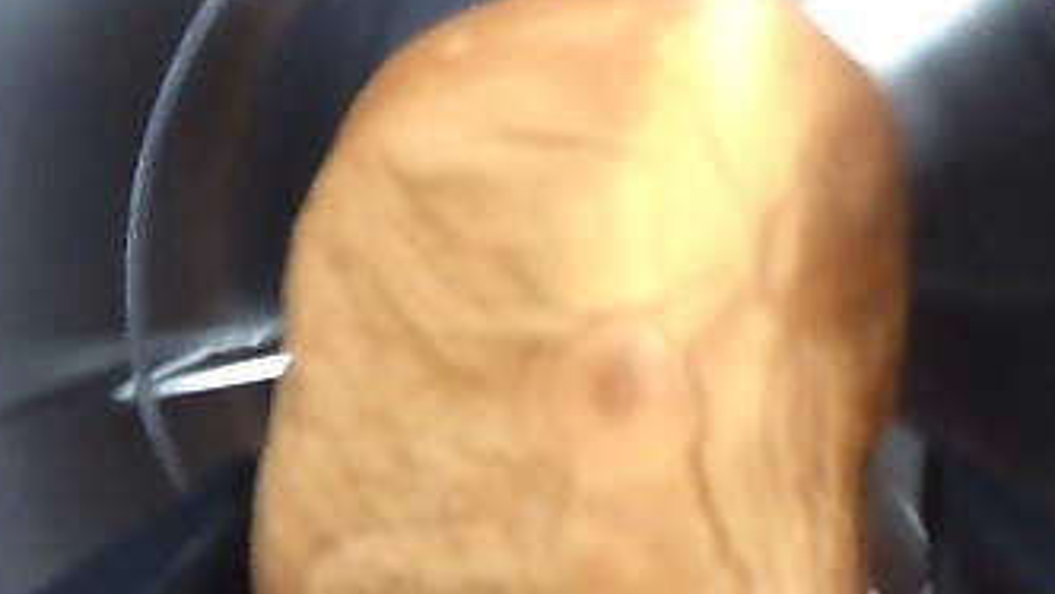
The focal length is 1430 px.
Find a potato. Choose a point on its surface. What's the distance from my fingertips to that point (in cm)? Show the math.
Where the fingertips would meet: pixel (599, 501), depth ≈ 12.3 cm
Potato: pixel (595, 271), depth ≈ 9.6 cm
Ahead = object depth - fingertip depth = 9.6 - 12.3 = -2.7 cm
Right of the fingertips ≈ 0.0 cm
Down from the fingertips ≈ -2.2 cm
Total distance = sqrt(ahead^2 + right^2 + down^2) = sqrt((-2.7)^2 + 0.0^2 + (-2.2)^2) = 3.5 cm
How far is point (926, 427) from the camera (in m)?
0.145
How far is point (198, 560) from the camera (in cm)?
10.3
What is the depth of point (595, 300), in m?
0.096
